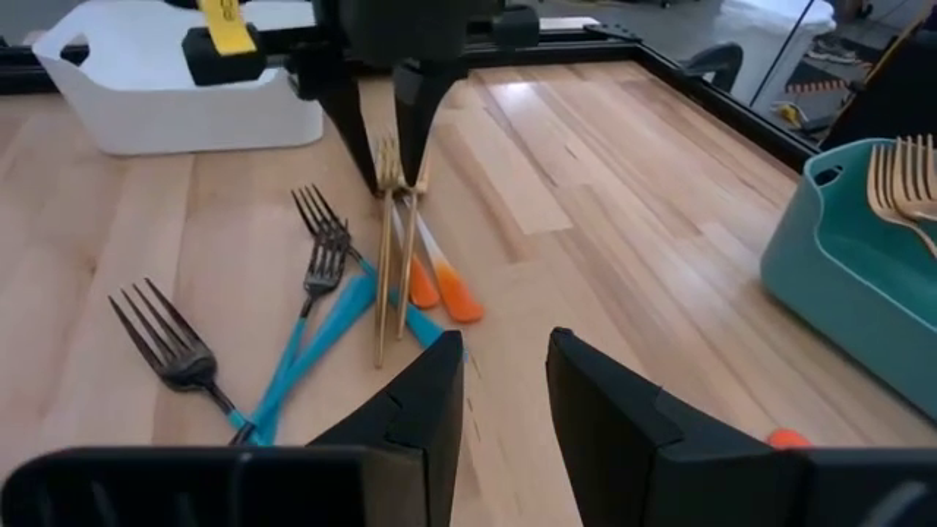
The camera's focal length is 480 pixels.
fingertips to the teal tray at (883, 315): 9.8 in.
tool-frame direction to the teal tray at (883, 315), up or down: Down.
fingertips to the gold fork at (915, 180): 14.1 in.
